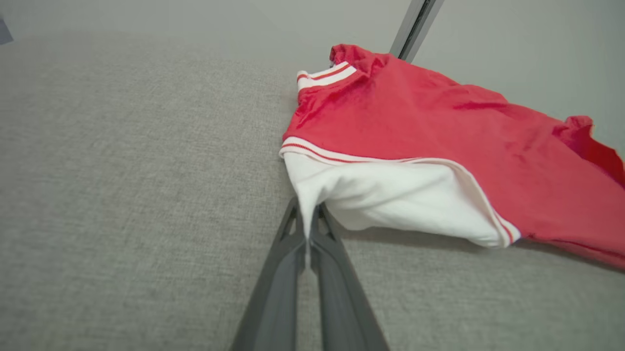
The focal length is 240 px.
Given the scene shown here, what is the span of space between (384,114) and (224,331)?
0.206 m

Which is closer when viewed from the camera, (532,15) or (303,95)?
(303,95)

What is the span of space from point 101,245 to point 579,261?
0.304m

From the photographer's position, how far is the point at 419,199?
0.133 m

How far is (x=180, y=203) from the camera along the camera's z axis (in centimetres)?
12.6

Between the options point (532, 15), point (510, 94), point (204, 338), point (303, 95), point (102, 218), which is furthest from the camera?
point (510, 94)

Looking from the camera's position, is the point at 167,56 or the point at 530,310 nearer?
the point at 530,310

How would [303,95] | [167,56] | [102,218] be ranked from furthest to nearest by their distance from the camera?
[167,56] > [303,95] > [102,218]

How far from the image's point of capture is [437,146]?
0.664 ft

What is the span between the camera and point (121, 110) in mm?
165

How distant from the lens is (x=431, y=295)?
0.124 meters

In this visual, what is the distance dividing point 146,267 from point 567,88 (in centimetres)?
103.9

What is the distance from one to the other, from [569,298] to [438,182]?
0.374ft

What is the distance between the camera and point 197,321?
9.4cm

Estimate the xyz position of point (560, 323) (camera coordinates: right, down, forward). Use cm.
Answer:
(14.4, 8.1, 13.0)

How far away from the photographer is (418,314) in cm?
11.6

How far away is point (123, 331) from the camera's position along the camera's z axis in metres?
0.086

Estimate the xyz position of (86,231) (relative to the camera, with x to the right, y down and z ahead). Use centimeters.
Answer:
(-10.5, 2.1, 10.6)

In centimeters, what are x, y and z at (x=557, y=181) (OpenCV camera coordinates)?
(22.7, -0.4, 21.2)

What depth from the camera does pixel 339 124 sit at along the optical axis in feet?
0.660

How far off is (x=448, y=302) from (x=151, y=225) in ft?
0.512

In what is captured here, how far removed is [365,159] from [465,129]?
0.455ft

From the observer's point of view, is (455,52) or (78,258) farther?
(455,52)
